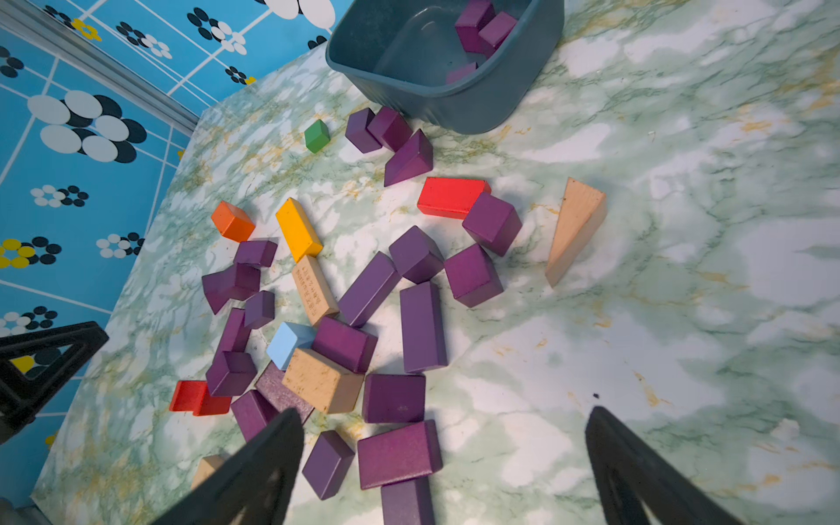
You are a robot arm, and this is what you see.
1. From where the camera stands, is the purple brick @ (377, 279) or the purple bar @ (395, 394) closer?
the purple bar
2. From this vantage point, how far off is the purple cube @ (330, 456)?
0.214 metres
